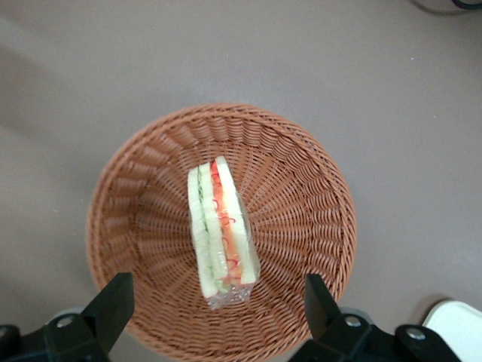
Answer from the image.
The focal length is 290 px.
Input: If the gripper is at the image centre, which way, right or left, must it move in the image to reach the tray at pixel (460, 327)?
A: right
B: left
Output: A: right
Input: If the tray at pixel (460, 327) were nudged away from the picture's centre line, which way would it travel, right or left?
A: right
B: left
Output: A: right
